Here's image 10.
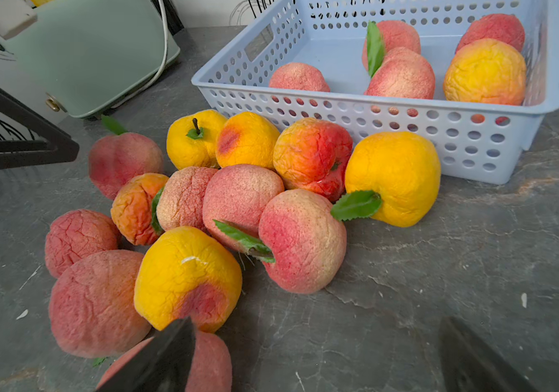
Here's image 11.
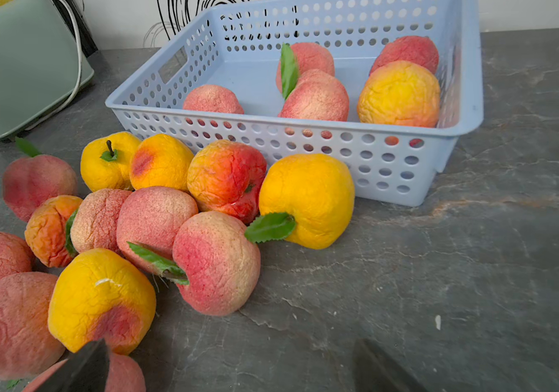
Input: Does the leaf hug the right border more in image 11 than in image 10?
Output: no
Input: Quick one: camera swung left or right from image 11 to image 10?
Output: left
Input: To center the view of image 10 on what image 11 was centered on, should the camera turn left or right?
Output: right
